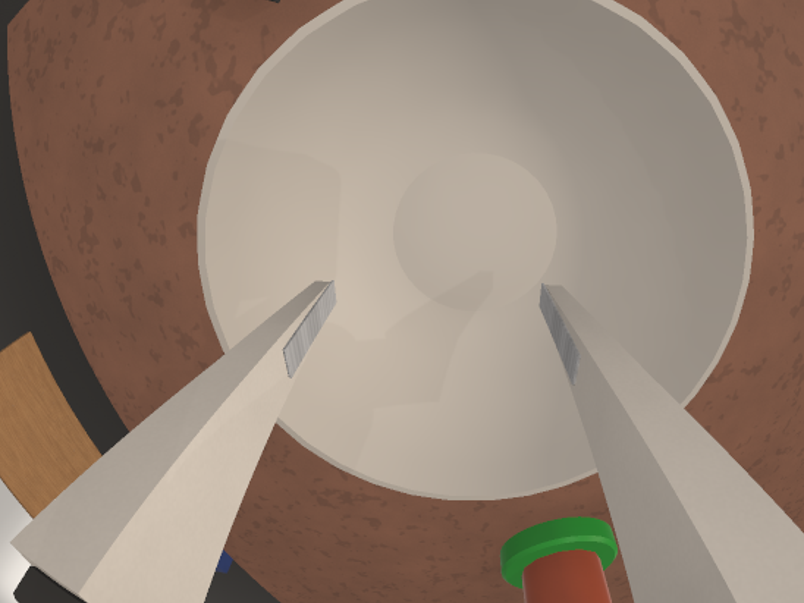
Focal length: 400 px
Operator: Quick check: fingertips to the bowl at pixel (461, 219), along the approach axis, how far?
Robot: Around 4.7 cm
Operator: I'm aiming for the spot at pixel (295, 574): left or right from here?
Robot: Left
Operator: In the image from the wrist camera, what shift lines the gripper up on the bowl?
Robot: 0.8 cm right / 1.2 cm up
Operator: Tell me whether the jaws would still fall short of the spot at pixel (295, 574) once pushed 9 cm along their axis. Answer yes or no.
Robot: No
